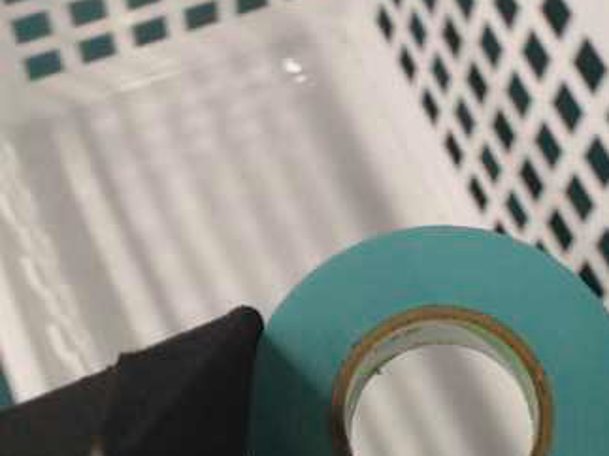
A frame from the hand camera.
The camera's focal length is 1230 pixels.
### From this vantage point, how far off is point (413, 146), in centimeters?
Somewhere near 36.6 cm.

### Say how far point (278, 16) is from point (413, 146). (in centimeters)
It's about 5.8 cm.

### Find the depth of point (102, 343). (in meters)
Maybe 0.335 m.

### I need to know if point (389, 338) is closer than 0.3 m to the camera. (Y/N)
Y

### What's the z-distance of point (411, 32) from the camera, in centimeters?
Point (411, 32) sits about 34.9 cm away.

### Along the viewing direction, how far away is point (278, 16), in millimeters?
378 mm.

